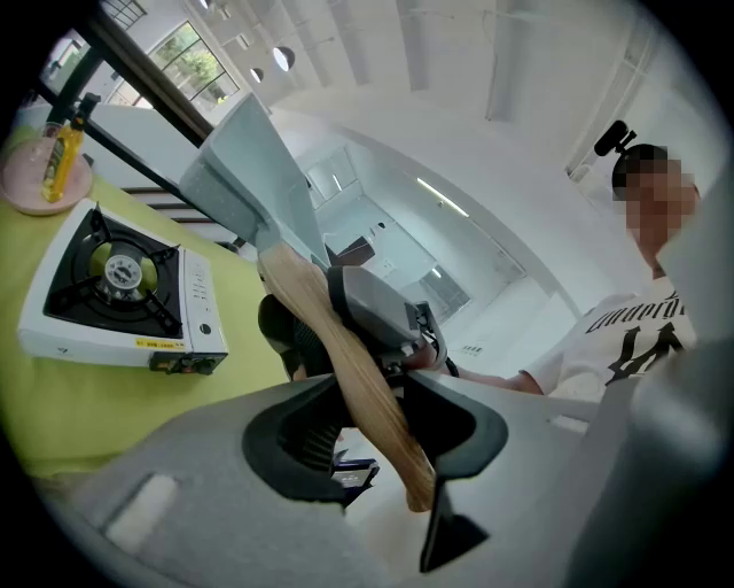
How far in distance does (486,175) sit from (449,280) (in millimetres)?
2267

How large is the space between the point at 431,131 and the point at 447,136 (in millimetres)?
210

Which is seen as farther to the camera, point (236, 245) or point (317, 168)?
point (317, 168)

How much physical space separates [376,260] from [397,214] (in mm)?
1125

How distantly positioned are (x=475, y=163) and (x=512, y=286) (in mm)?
2252

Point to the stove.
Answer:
(116, 288)

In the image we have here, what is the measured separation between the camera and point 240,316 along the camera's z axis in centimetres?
45.5

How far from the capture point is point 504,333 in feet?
4.317

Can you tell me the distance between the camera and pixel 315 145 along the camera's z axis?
2.576 meters

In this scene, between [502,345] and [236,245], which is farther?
[236,245]

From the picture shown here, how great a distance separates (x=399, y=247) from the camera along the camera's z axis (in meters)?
3.547

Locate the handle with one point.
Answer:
(350, 369)

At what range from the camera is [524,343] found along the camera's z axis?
91.1 centimetres

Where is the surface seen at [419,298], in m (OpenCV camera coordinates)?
(0.933, 0.203, 3.319)

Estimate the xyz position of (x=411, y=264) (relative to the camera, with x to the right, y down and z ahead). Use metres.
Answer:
(0.800, -0.465, 3.433)

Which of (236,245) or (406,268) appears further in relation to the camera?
(406,268)

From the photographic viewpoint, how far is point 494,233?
1.319 meters

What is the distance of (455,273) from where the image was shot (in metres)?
3.155

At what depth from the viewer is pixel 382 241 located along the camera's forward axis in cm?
365.1
